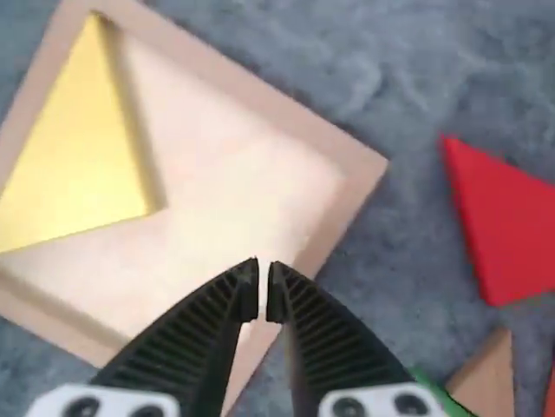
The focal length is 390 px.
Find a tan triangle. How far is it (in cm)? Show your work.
Position in the image: (487, 375)
Opposite edges: (457, 372), (512, 372)
Span in the image = 512 − 457 = 55 px
True span ≈ 2.1 cm
Distance from the camera = focal length × true span / span in the image = 390 × 2.1 / 55 = 14.9 cm
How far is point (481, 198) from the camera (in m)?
0.14
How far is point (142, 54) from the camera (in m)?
0.14
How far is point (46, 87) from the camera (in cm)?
14.3
